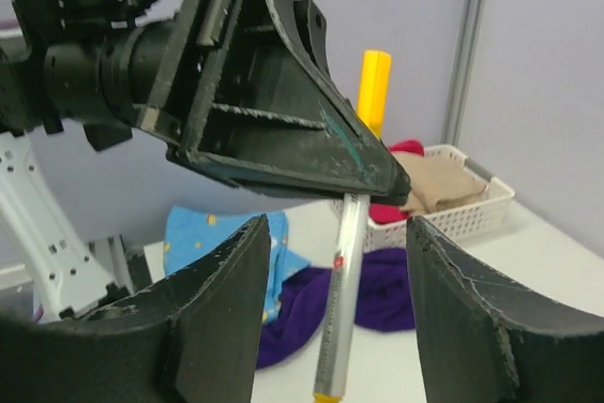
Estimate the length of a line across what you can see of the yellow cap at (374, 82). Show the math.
True span ≈ 3.0 cm
Endpoints: (368, 127), (379, 52)
Span in pixels = √((379 − 368)² + (127 − 52)²) = 76 px
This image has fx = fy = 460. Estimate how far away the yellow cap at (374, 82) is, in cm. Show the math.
Distance = focal length × true span ÷ span in pixels = 460 × 3.0 ÷ 76 = 18.2 cm
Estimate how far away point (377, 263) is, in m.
0.70
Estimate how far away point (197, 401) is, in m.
0.07
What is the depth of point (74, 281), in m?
0.45
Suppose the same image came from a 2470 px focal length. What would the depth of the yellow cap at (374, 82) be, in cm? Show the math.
Distance = focal length × true span ÷ span in pixels = 2470 × 3.0 ÷ 76 = 97.5 cm
